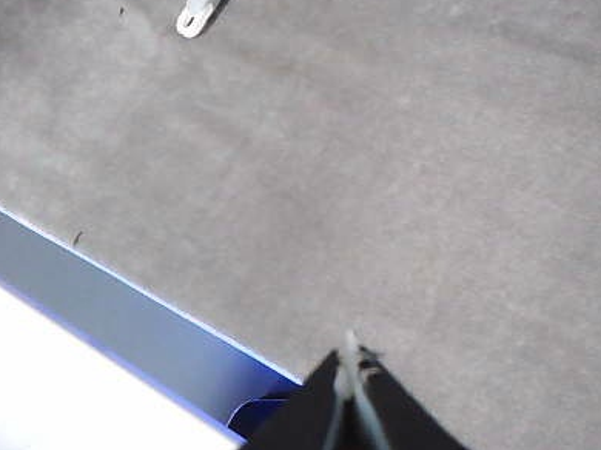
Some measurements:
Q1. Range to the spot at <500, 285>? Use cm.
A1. Somewhere near 33.6 cm.

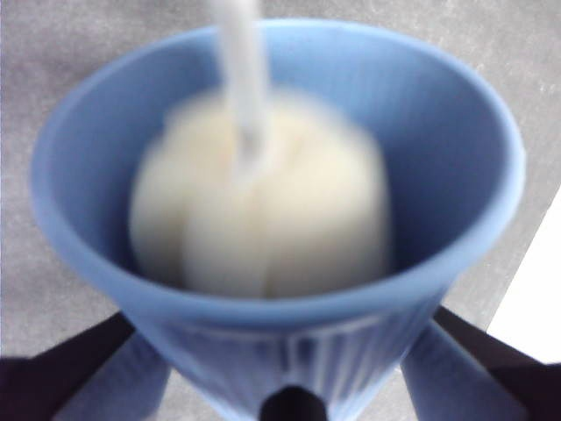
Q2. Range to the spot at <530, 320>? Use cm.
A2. Somewhere near 63.8 cm.

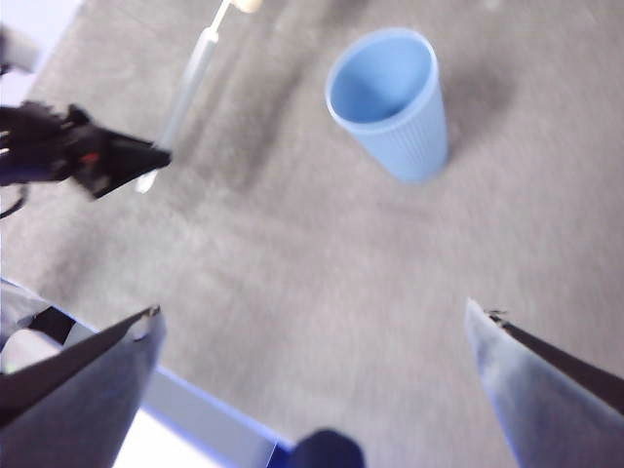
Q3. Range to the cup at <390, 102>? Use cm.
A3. Somewhere near 38.4 cm.

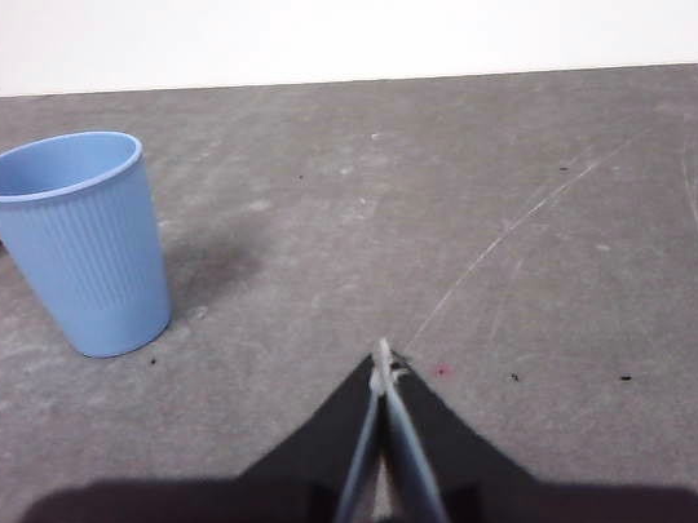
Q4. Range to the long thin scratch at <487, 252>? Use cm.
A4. Somewhere near 38.5 cm.

